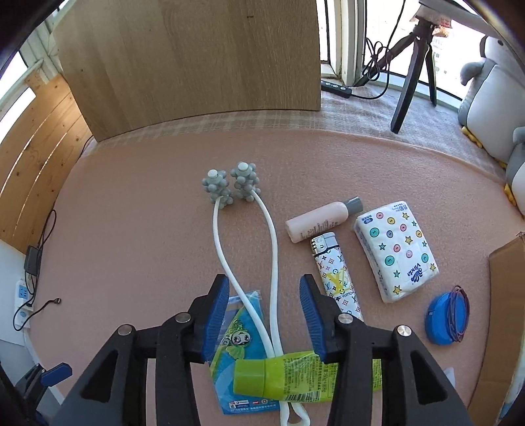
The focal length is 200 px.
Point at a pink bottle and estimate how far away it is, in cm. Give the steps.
Location: (316, 220)
Endpoints: (320, 207), (329, 229)
Apparent size = √((329 - 320)² + (229 - 207)²) = 24 px
True size ≈ 2.0 cm
Distance from the camera = focal length × true size / apparent size = 200 × 2.0 / 24 = 16.7 cm
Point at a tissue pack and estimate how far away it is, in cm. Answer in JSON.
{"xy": [394, 250], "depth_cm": 13.1}
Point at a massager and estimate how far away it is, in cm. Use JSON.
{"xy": [225, 262], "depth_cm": 17.9}
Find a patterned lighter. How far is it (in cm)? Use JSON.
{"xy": [335, 271], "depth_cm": 15.1}
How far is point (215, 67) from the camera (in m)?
0.219
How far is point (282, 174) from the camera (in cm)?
21.2
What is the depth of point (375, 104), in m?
0.246
